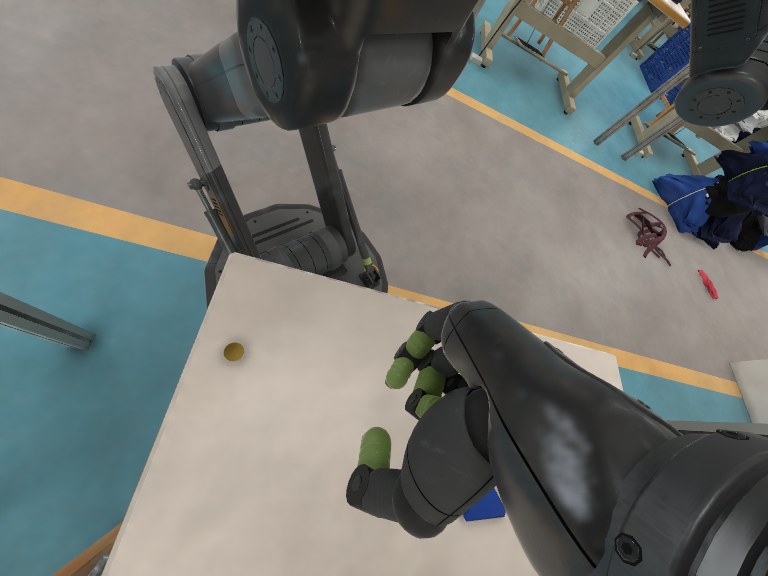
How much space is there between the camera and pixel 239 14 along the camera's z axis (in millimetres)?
271

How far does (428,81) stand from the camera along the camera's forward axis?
0.356 m

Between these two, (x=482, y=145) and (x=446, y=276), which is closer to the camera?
(x=446, y=276)

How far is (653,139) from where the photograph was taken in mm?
2376

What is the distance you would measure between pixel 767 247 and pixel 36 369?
18.345ft

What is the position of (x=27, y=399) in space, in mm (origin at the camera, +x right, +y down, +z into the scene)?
(-891, 279, 729)

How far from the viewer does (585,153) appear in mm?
2341

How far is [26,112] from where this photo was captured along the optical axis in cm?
95.8

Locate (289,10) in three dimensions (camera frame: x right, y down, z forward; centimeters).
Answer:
(-7.1, -20.9, 22.0)

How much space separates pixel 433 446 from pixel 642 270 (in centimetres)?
263.2

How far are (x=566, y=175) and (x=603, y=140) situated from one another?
730 mm

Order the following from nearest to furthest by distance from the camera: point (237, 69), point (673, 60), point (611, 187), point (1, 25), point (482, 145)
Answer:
1. point (237, 69)
2. point (1, 25)
3. point (482, 145)
4. point (611, 187)
5. point (673, 60)

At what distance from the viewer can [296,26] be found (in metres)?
0.224

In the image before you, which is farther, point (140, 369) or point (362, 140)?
point (362, 140)

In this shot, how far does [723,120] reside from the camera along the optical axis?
1.394 feet

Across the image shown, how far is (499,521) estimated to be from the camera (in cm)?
29.1

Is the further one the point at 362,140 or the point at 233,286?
the point at 362,140

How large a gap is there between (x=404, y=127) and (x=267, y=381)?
1.703 meters

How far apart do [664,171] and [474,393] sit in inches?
157.58

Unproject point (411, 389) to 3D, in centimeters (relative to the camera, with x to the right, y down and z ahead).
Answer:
(2.9, 10.6, 30.6)

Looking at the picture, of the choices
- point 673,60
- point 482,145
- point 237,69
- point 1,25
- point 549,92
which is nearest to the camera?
point 237,69

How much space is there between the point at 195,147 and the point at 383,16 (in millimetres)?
453

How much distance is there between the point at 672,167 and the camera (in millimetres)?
2942
